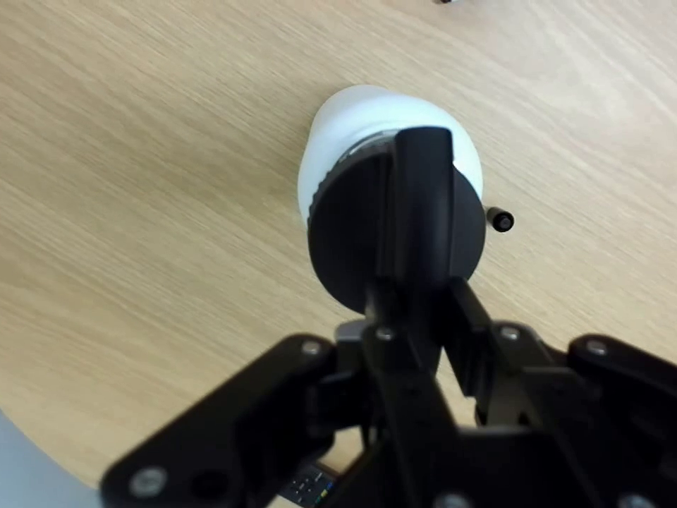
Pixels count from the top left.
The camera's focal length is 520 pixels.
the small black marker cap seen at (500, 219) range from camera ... 0.438 m.
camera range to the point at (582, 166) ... 0.449 m.
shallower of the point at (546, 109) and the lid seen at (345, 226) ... The lid seen at (345, 226).
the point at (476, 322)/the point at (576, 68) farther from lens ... The point at (576, 68).
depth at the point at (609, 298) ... 0.492 m.
